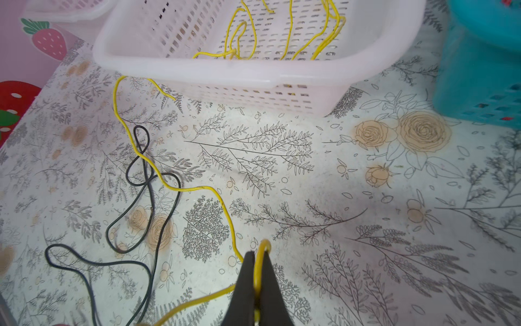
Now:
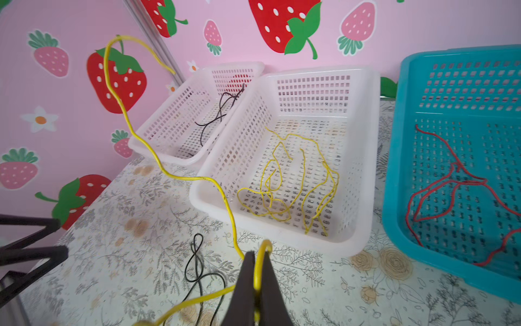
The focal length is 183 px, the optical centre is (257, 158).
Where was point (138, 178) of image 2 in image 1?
[72, 79]
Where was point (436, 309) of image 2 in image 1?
[482, 183]
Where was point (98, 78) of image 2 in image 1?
out of view
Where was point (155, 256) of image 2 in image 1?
[97, 164]
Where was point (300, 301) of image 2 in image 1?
[279, 193]
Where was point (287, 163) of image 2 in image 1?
[267, 20]
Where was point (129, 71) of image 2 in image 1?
out of view
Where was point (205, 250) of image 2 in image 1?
[155, 150]
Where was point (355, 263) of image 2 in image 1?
[360, 139]
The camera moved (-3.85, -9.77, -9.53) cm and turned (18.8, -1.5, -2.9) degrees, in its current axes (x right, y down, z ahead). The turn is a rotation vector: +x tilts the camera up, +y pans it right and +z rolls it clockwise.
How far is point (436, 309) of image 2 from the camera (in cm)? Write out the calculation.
Same point in image 1: (482, 183)
Lens distortion: small, but non-square pixels can throw off triangulation
Estimated depth ≈ 21.6 cm
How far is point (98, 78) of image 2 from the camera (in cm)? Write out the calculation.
Same point in image 1: out of view, so can't triangulate
Estimated depth ≈ 55.4 cm
